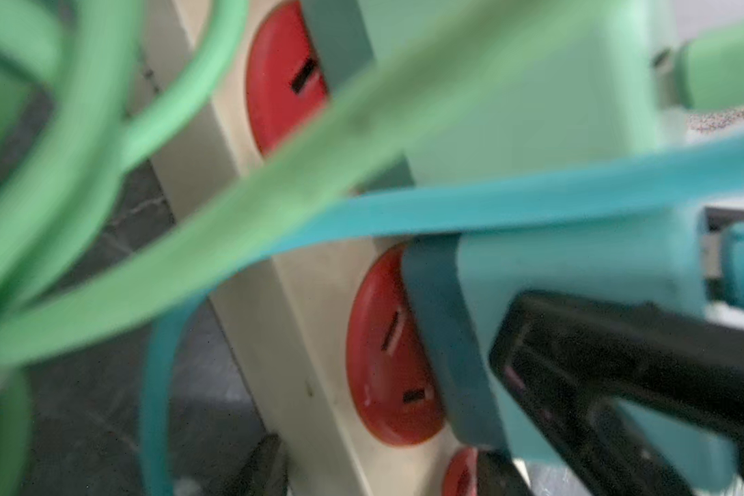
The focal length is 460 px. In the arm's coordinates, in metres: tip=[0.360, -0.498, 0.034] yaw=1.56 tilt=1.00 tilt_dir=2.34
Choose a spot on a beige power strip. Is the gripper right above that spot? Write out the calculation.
Beige power strip: at (367, 490)
Spot straight below the gripper: (380, 461)
Error right in the picture ~ -0.009 m
Error up in the picture ~ -0.001 m
Picture right, in the arm's axes = (cos(yaw), sin(yaw)) = (cos(1.56), sin(1.56)) = (0.011, 1.000)
Picture up, in the arm's axes = (-sin(yaw), cos(yaw)) = (-1.000, 0.011)
Move = error right * picture right + error up * picture up = -0.009 * (0.011, 1.000) + (-0.001) * (-1.000, 0.011) = (0.001, -0.009) m
Target = tip + move = (0.360, -0.498) + (0.001, -0.009) = (0.361, -0.507) m
Length of the move = sqrt(0.001**2 + (-0.009)**2) = 0.009 m
Lined up (within 0.02 m)? 0.009 < 0.02, so yes
